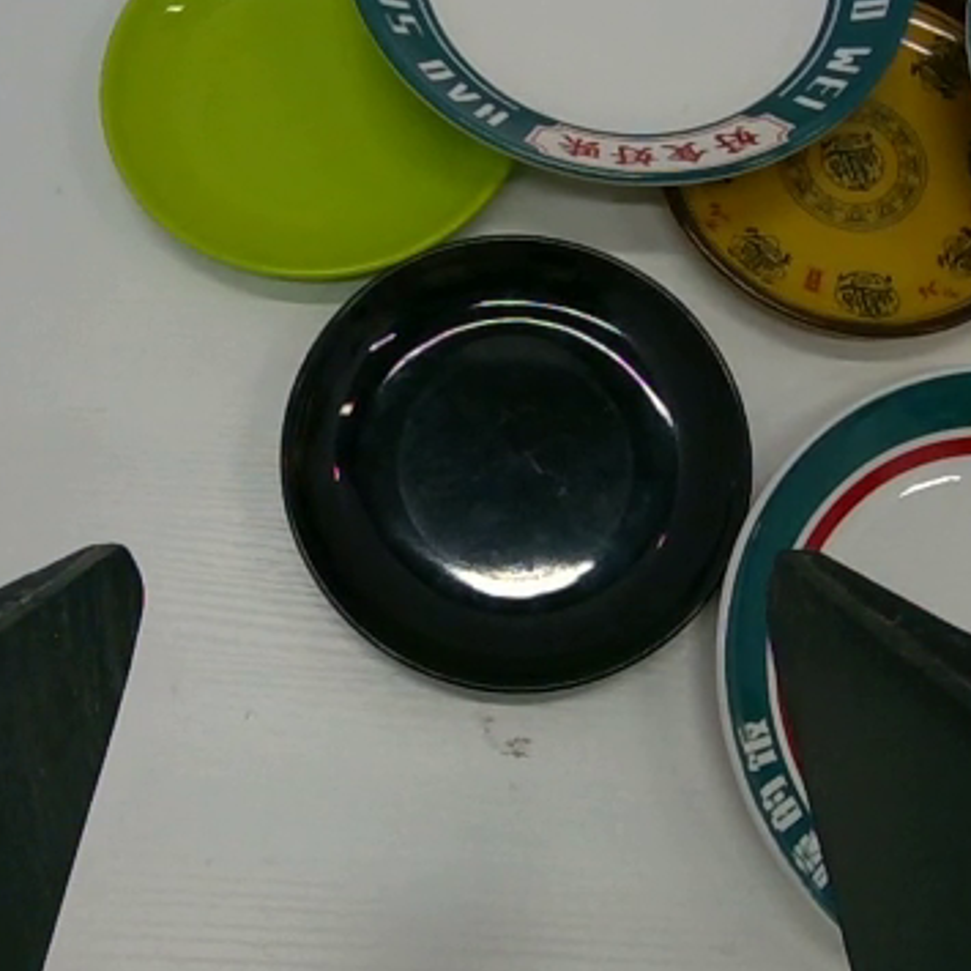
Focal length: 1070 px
Is the right half of the image free of the part of the lime-green plate at pixel (272, 88)?
yes
Would rotating the camera to the right push the lime-green plate at pixel (272, 88) further from the centre of view?
yes
